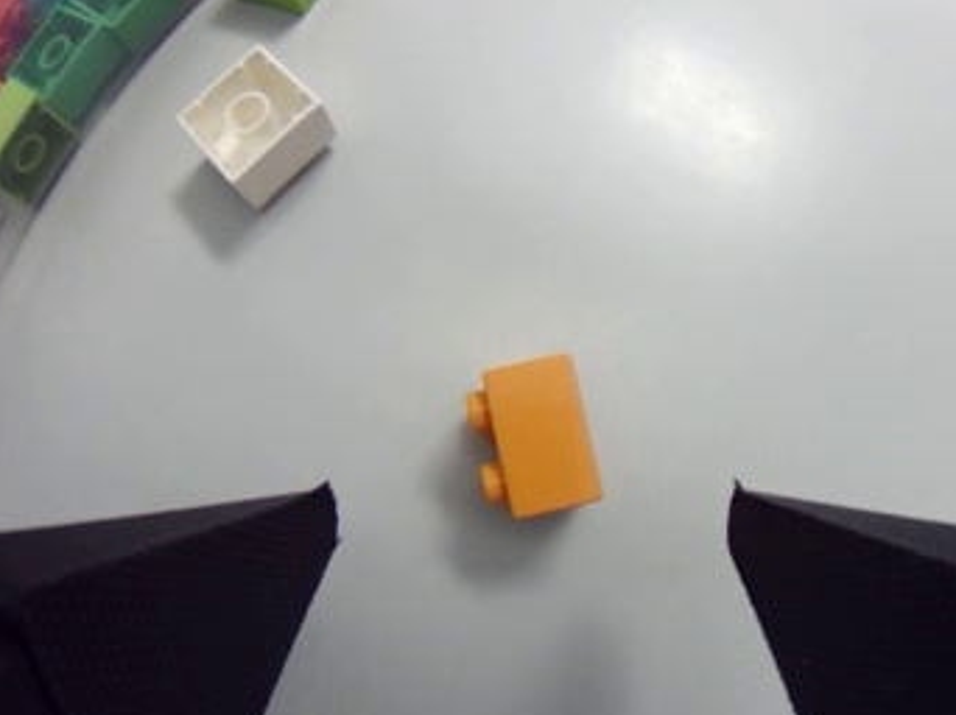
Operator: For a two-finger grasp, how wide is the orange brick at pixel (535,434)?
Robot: 2.0 cm.
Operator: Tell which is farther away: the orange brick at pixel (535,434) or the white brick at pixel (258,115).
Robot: The white brick.
